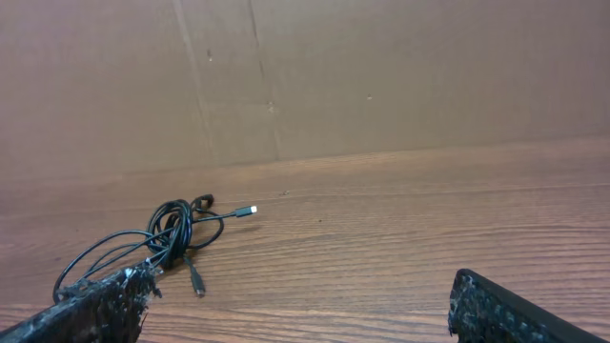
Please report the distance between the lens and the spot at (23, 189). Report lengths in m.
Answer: 0.752 m
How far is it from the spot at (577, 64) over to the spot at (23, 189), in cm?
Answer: 118.9 cm
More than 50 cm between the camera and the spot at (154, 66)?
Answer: Yes
